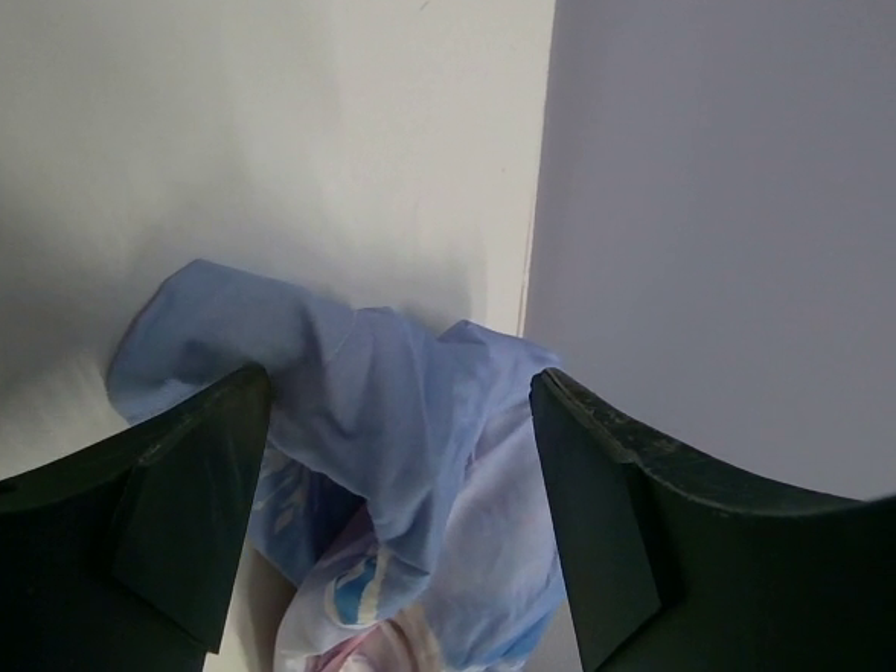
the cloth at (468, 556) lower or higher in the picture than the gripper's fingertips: Lower.
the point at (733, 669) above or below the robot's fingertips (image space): Below.
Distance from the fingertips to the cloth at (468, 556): 0.20 m.
